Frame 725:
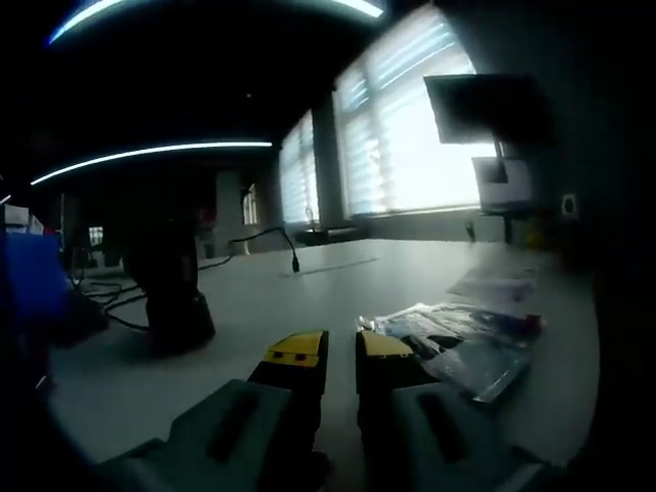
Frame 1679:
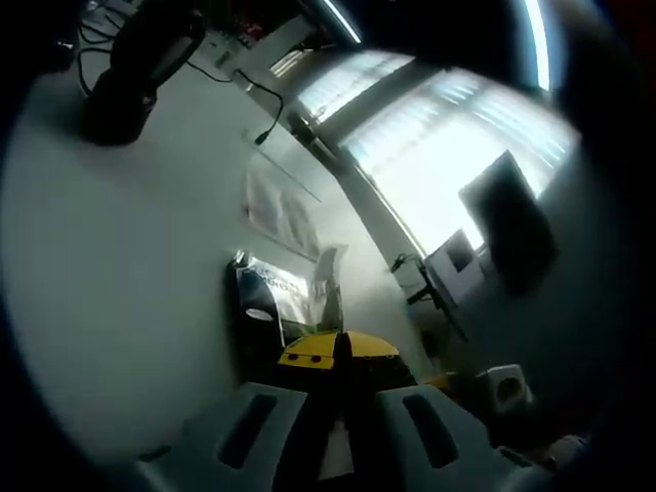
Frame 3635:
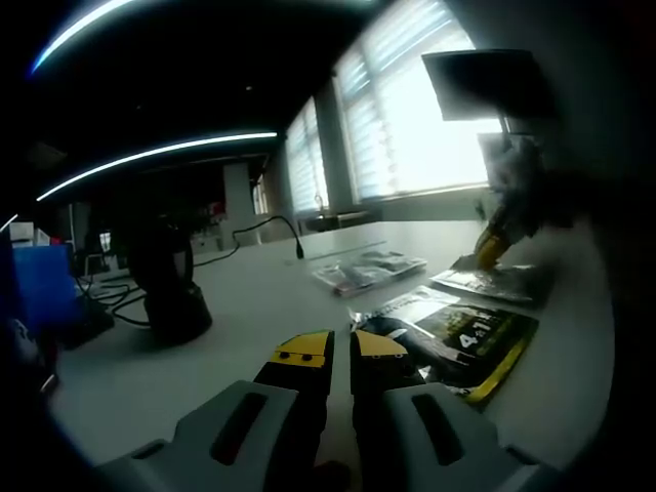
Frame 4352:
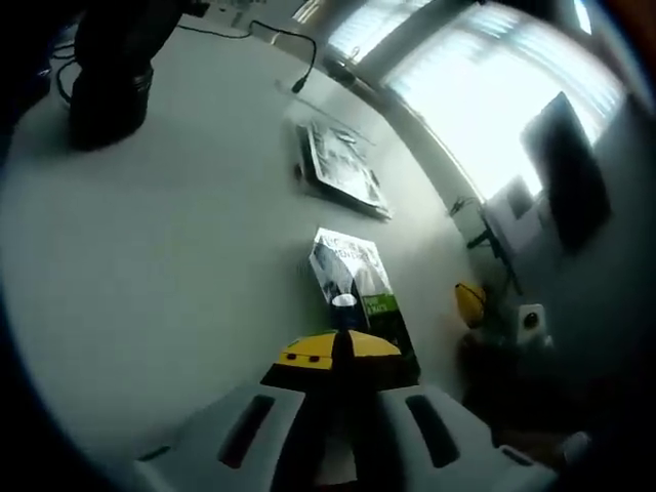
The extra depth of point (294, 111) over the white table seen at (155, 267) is 22.9 cm.
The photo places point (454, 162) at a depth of 125.1 cm.
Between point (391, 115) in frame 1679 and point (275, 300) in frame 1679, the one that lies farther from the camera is point (391, 115) in frame 1679.
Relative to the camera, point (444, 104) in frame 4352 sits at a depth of 129.7 cm.
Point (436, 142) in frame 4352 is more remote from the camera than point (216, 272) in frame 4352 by 122.4 cm.
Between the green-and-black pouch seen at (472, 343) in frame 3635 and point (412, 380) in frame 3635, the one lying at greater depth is the green-and-black pouch seen at (472, 343) in frame 3635.
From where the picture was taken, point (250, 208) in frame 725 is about 506.2 cm away.
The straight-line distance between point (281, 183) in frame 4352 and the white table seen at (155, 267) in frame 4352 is 14.8 cm.
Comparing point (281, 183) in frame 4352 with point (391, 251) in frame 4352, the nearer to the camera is point (281, 183) in frame 4352.
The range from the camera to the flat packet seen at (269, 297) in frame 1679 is 17.6 cm.
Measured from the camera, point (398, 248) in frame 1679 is 143.7 cm away.
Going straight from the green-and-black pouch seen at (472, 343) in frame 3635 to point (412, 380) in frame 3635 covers 9.8 cm.
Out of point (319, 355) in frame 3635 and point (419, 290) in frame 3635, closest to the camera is point (319, 355) in frame 3635.
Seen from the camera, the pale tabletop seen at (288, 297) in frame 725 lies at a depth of 36.0 cm.
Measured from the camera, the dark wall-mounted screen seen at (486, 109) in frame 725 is 71.7 cm away.
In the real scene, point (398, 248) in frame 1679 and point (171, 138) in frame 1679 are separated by 140.7 cm, point to point.
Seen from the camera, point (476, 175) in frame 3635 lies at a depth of 116.1 cm.
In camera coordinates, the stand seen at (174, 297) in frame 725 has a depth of 17.2 cm.
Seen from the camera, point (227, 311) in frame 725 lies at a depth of 29.1 cm.
